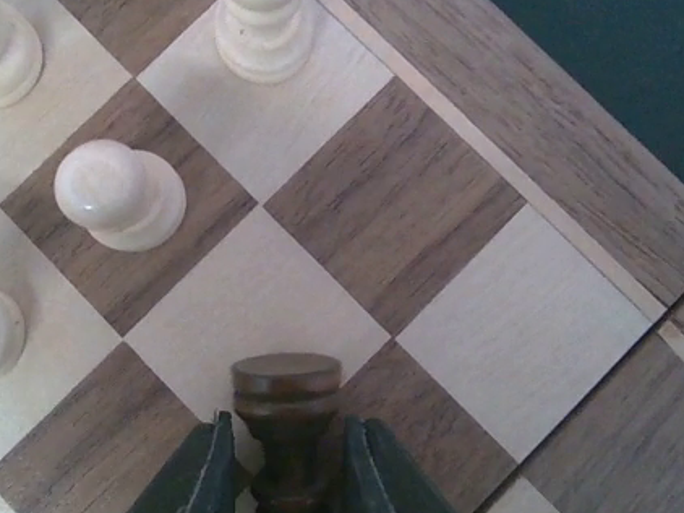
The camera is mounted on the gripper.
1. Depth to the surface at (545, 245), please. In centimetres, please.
10.5 cm
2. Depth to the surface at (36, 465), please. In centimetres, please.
9.5 cm
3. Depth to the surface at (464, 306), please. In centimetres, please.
10.3 cm
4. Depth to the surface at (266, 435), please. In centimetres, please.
8.9 cm
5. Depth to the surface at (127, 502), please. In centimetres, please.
9.6 cm
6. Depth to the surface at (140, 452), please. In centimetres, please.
9.7 cm
